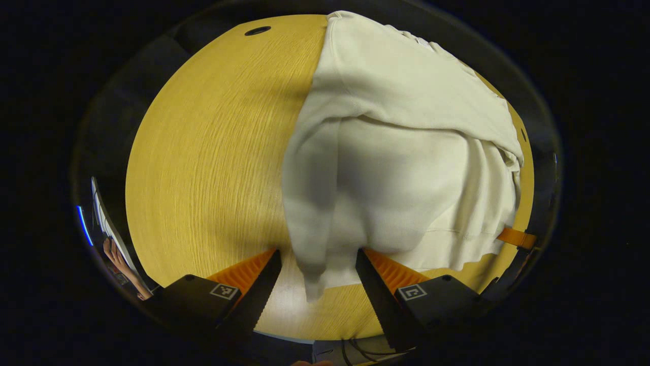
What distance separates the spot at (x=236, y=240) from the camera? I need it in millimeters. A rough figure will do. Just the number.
162

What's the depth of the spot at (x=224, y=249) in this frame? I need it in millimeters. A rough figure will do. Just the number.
161

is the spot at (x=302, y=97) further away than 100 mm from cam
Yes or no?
Yes.

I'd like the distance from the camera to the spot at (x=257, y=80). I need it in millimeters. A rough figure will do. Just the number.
179

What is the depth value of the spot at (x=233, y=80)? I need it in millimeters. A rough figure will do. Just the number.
187

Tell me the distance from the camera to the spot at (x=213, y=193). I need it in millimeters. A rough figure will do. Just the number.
166

